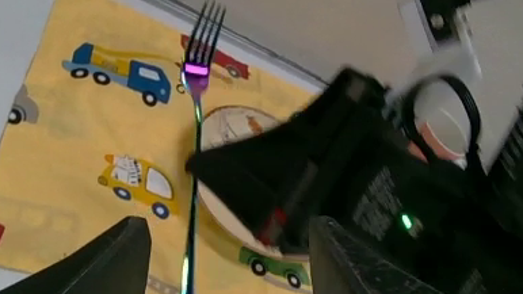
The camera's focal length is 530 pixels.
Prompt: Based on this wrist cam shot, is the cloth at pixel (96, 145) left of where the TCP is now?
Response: Yes.

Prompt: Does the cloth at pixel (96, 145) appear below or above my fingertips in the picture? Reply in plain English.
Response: The cloth at pixel (96, 145) appears above the fingertips in the picture.

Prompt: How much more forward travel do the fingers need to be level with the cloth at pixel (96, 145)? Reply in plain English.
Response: The fingertips would draw level with the cloth at pixel (96, 145) after a forward move of 261mm.

